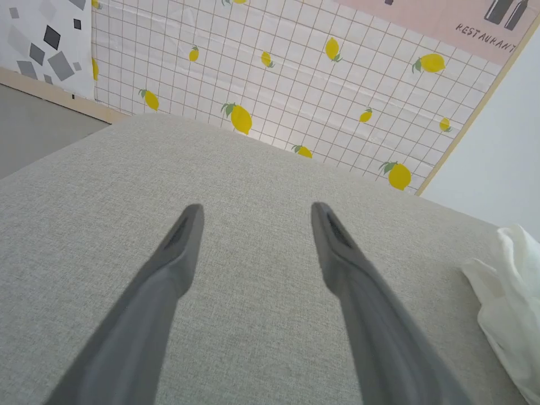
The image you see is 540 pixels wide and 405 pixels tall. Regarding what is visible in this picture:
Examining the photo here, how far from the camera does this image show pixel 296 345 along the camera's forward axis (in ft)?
0.67

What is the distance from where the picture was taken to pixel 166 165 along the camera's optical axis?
0.33 m

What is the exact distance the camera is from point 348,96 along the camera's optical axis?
0.89 m

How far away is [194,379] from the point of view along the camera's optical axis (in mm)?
169

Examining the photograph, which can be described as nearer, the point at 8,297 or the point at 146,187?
the point at 8,297

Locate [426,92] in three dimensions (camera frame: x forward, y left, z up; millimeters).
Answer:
(855, -475, 336)

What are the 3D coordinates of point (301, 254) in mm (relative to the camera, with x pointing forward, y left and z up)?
(272, -30, -50)

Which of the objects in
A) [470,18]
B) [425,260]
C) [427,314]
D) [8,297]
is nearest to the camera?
[8,297]

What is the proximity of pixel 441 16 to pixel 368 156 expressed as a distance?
438mm

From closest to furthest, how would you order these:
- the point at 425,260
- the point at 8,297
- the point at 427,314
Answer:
the point at 8,297
the point at 427,314
the point at 425,260

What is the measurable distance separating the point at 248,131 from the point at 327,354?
0.89 meters

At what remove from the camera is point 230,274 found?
0.23 meters

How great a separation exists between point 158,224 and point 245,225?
0.08 metres

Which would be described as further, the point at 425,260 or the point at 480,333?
the point at 425,260

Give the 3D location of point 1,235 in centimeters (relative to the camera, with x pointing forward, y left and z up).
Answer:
(19.5, 21.0, -2.6)

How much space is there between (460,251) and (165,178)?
378 millimetres

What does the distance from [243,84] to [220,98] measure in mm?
98

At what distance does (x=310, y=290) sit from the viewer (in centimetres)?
24.1

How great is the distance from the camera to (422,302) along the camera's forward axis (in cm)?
26.8

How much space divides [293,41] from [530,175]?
1072 mm

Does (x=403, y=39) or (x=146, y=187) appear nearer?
(x=146, y=187)

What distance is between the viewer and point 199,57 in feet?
2.90

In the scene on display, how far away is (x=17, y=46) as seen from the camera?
3.090ft
